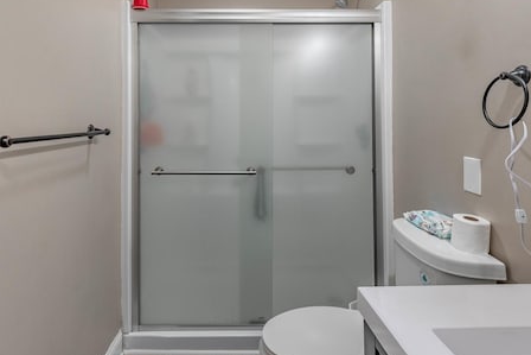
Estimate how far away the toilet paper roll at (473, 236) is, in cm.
115.4
